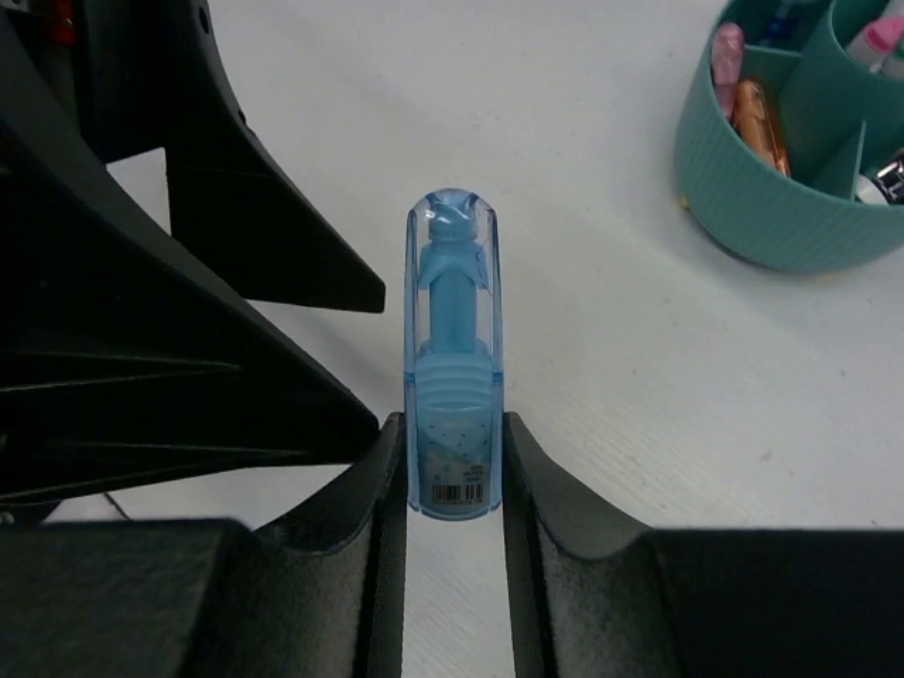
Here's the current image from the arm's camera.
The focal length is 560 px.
Measured against the blue marker at pixel (454, 293), the pink marker at pixel (726, 60) falls to the right in the image.
the depth move for the blue marker at pixel (454, 293) to reach the pink marker at pixel (726, 60), relative to the camera, is farther
Toward the blue marker at pixel (454, 293), the pink marker at pixel (726, 60) must move in the image in this vertical direction: down.
